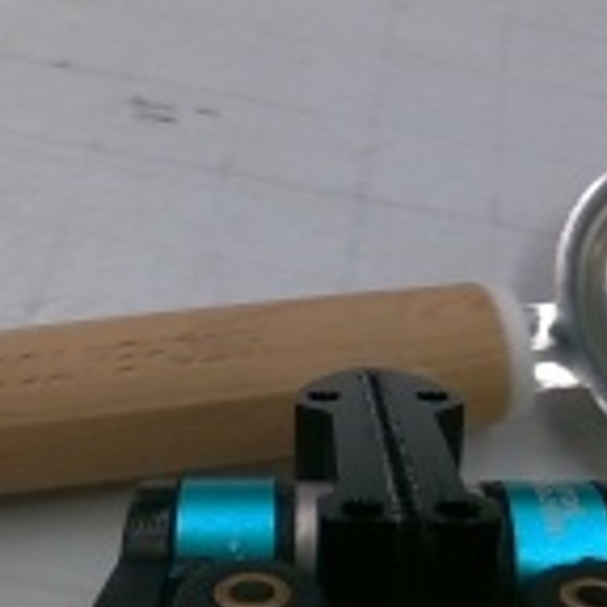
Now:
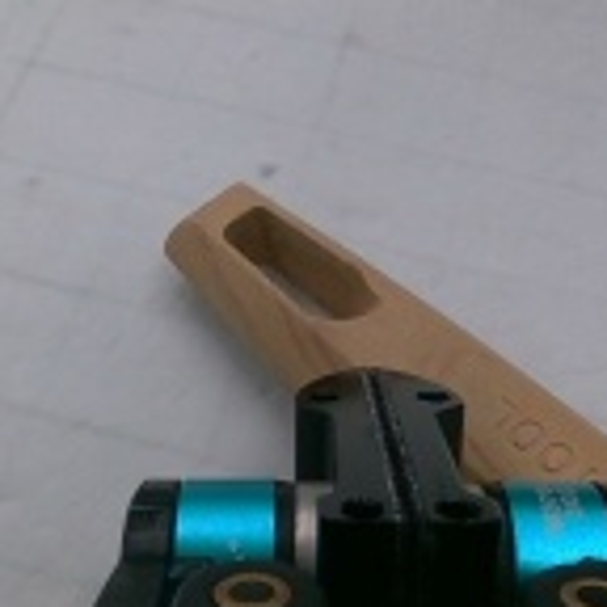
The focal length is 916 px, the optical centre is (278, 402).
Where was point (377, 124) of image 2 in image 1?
out of view
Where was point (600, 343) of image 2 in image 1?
out of view
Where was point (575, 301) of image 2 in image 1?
out of view
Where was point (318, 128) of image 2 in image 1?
out of view
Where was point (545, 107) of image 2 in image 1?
out of view
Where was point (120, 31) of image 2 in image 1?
out of view
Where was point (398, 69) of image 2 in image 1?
out of view
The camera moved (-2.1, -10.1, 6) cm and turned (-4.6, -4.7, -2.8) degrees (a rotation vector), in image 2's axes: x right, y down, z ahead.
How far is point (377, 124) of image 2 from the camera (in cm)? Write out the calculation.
In image 1: out of view, so can't triangulate
Depth by eye ~ 14.6 cm
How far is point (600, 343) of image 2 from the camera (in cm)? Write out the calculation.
In image 1: out of view, so can't triangulate
Depth by eye ~ 12.8 cm
